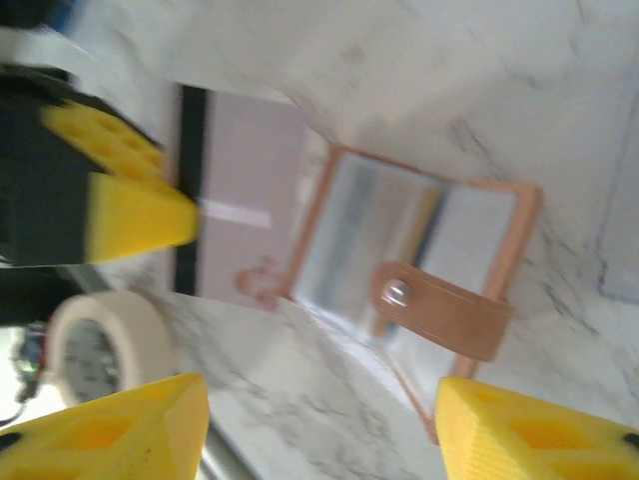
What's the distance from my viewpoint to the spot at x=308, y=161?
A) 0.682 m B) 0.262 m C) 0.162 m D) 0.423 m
B) 0.262 m
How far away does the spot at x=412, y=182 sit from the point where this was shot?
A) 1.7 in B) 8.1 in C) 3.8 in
B) 8.1 in
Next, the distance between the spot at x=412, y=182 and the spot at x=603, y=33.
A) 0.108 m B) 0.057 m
A) 0.108 m
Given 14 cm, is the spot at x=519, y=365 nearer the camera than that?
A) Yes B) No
B) No
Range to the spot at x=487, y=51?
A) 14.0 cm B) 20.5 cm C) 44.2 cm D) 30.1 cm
B) 20.5 cm
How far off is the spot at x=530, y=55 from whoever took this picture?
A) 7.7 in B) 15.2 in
A) 7.7 in
